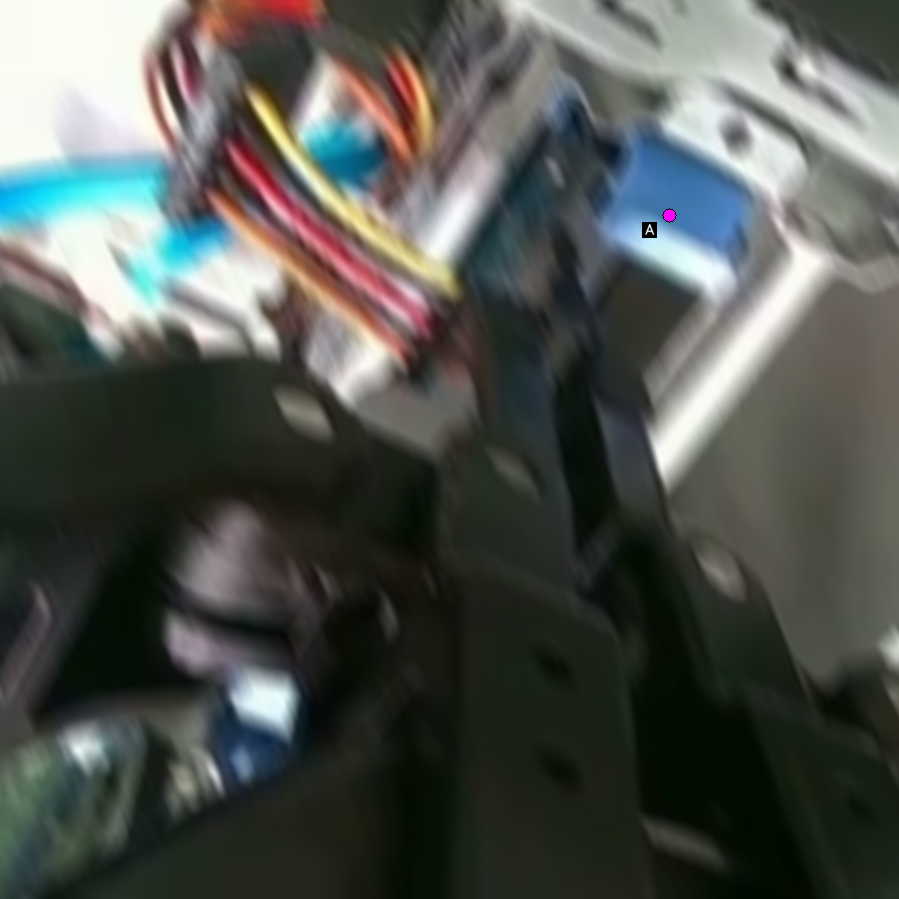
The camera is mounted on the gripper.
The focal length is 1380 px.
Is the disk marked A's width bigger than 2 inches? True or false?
False.
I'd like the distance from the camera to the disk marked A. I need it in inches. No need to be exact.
6
